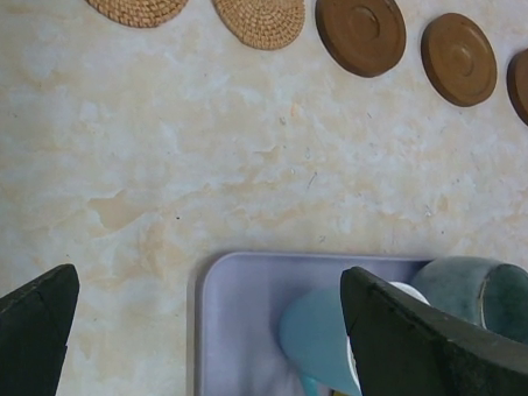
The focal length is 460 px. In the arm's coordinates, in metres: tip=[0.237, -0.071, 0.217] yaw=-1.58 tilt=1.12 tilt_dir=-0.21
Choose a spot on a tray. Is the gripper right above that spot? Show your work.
Tray: pixel (245, 381)
Going straight down, the gripper lands at: (107, 299)
Offset right in the image ≈ 0.114 m
Offset up in the image ≈ -0.064 m
Image right, in the arm's axes = (cos(yaw), sin(yaw)) = (cos(-1.58), sin(-1.58)) = (-0.009, -1.000)
Image up, in the arm's axes = (-sin(yaw), cos(yaw)) = (1.000, -0.009)
Move = offset right × image right + offset up × image up = 0.114 × (-0.009, -1.000) + (-0.064) × (1.000, -0.009) = (-0.065, -0.113) m
Goal = tip + move = (0.237, -0.071) + (-0.065, -0.113) = (0.172, -0.184) m
Length of the move = √((-0.065)² + (-0.113)²) = 0.130 m
Lined up (within 0.02 m)? 0.130 ≥ 0.02, so no
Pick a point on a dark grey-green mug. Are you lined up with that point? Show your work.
Dark grey-green mug: pixel (492, 294)
Going straight down, the gripper lands at: (107, 299)
Offset right in the image ≈ 0.324 m
Offset up in the image ≈ 0.006 m
Image right, in the arm's axes = (cos(yaw), sin(yaw)) = (cos(-1.58), sin(-1.58)) = (-0.009, -1.000)
Image up, in the arm's axes = (-sin(yaw), cos(yaw)) = (1.000, -0.009)
Move = offset right × image right + offset up × image up = 0.324 × (-0.009, -1.000) + 0.006 × (1.000, -0.009) = (0.003, -0.324) m
Goal = tip + move = (0.237, -0.071) + (0.003, -0.324) = (0.240, -0.395) m
Length of the move = √(0.003² + (-0.324)²) = 0.324 m
Lined up (within 0.02 m)? 0.324 ≥ 0.02, so no
